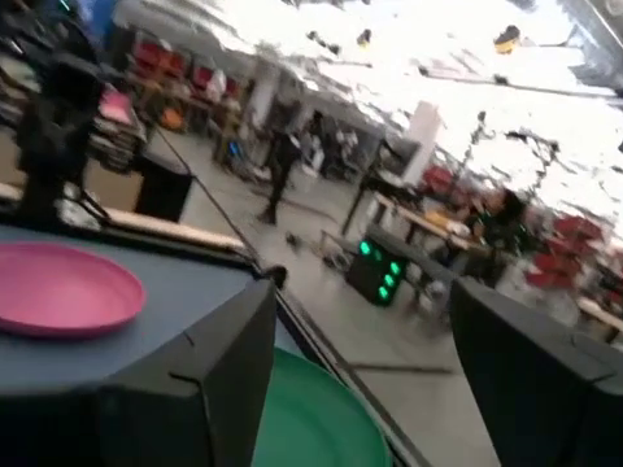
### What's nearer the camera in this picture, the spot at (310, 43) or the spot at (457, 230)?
The spot at (457, 230).

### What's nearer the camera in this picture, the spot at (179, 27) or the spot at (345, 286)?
The spot at (345, 286).

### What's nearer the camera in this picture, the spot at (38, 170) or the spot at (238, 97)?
The spot at (38, 170).

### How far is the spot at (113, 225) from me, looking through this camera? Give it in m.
0.75 m.

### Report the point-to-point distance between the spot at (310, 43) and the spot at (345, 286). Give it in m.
2.96 m.

